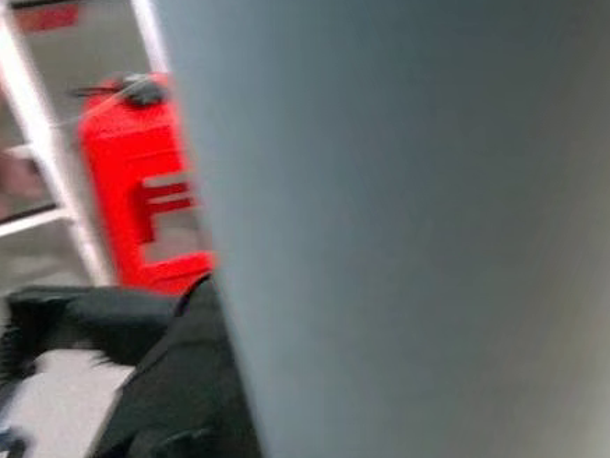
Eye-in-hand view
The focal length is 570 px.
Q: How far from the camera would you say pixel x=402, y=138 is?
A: About 0.040 metres
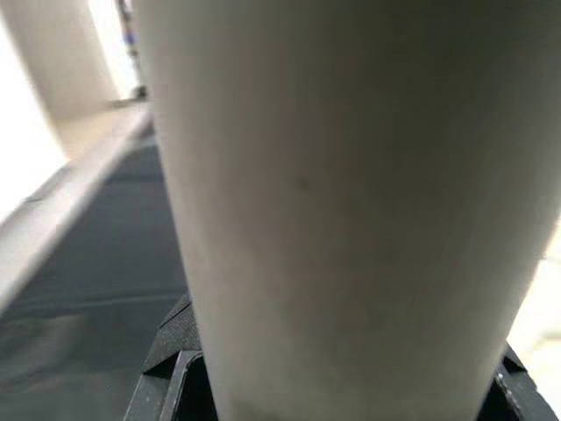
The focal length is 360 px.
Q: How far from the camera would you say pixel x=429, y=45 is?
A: About 0.034 metres
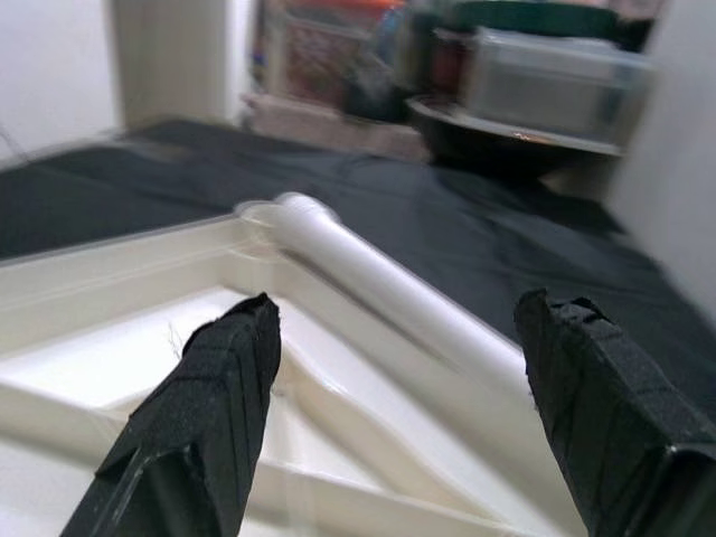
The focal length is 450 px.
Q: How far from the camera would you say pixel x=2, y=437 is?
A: About 0.209 metres
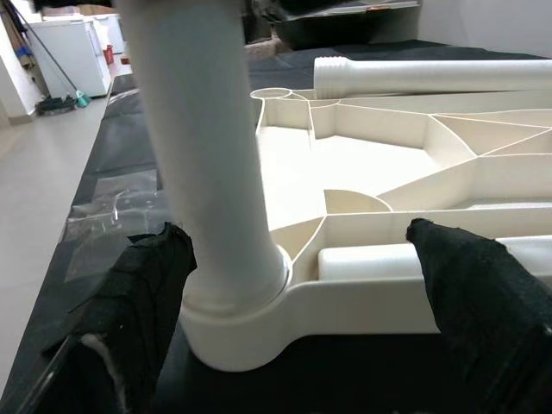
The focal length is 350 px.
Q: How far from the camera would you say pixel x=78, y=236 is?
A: About 0.257 metres
